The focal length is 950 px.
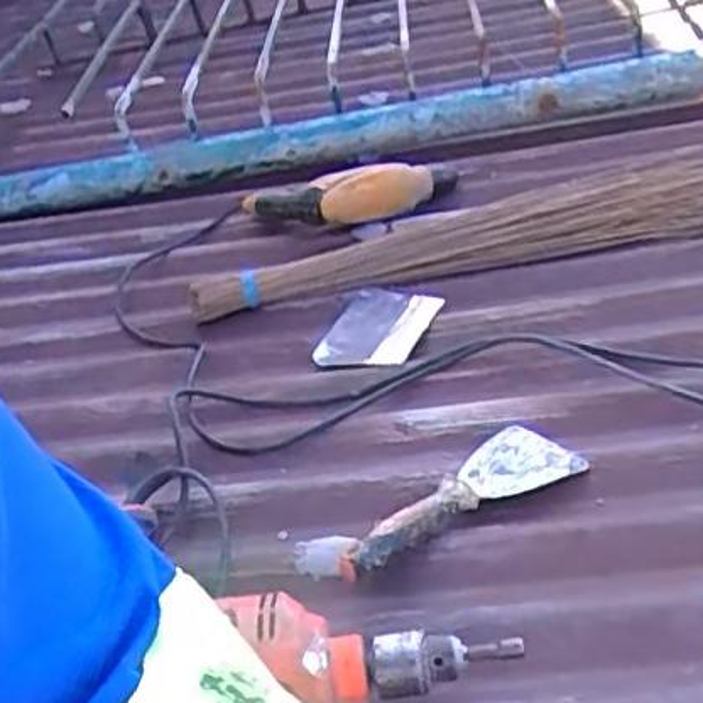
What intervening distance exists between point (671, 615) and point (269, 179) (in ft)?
2.896

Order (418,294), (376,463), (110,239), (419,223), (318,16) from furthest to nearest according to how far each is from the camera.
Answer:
(318,16) → (110,239) → (419,223) → (418,294) → (376,463)

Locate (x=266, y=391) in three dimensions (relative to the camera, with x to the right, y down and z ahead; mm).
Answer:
(-84, 39, 935)

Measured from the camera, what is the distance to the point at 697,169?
3.663 feet

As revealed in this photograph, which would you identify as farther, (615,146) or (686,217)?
(615,146)

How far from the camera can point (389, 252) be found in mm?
1095

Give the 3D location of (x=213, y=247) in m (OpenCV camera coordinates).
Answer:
(-0.180, -0.136, 1.237)

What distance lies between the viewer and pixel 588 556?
2.254ft

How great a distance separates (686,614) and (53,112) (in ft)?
5.062

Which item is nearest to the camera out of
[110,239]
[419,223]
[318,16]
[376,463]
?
[376,463]

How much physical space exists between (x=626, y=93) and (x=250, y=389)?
73.2 centimetres

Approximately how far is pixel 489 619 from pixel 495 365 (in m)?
0.302

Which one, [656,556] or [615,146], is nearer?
[656,556]

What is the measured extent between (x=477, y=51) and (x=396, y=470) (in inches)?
40.80

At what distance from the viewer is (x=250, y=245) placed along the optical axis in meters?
1.230

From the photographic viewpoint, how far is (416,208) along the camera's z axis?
3.833ft

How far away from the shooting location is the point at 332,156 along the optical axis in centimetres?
137.0

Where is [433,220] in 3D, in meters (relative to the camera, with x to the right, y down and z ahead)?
(0.098, -0.156, 1.127)

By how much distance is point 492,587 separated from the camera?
2.247 ft

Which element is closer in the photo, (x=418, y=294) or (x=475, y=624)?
(x=475, y=624)

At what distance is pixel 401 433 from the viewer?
32.96 inches

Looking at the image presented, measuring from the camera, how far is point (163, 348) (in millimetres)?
1050

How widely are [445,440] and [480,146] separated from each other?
0.630m
